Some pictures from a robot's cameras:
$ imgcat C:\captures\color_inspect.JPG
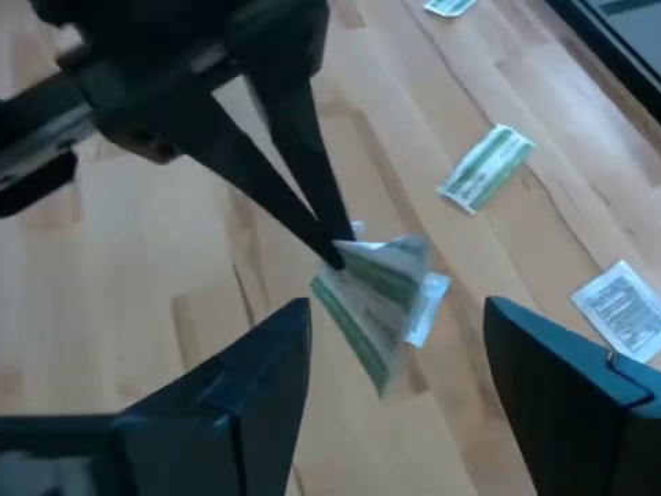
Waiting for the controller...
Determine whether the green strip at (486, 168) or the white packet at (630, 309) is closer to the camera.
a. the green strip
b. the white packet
b. the white packet
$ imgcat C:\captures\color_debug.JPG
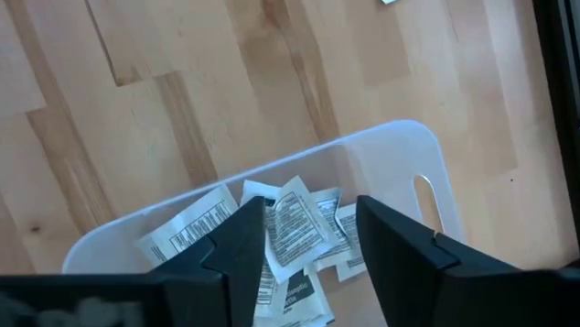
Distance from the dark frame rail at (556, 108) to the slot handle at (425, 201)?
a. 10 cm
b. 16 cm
b. 16 cm
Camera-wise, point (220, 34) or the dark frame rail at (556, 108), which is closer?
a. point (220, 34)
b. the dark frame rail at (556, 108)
a. point (220, 34)
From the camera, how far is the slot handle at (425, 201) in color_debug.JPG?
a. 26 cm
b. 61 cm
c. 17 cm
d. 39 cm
a. 26 cm
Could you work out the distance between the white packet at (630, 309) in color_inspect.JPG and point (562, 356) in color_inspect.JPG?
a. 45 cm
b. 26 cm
b. 26 cm
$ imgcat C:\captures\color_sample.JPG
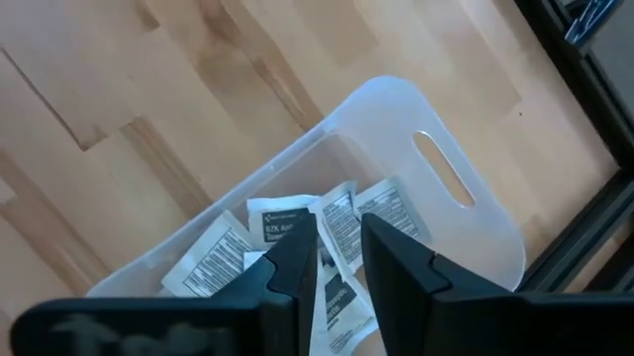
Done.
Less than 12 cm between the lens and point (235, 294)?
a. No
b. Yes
b. Yes
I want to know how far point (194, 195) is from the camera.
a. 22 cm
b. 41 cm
a. 22 cm
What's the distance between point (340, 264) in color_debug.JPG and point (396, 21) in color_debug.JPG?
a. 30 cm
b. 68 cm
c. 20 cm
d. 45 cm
c. 20 cm
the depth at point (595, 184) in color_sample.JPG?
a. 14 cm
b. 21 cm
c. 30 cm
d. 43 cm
c. 30 cm
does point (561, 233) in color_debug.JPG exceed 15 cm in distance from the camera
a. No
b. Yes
b. Yes
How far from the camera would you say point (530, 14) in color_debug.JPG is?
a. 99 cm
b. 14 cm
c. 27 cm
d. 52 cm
c. 27 cm
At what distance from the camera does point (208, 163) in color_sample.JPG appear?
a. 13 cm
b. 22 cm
b. 22 cm
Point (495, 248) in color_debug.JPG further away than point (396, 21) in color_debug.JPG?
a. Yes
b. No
a. Yes
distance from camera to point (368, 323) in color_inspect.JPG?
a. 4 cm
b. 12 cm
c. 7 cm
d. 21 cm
b. 12 cm
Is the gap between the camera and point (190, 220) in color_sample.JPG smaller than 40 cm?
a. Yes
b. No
a. Yes
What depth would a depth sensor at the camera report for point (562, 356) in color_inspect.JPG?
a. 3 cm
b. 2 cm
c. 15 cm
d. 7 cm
d. 7 cm
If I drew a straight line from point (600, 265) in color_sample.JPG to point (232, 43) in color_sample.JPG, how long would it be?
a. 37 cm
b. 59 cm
a. 37 cm
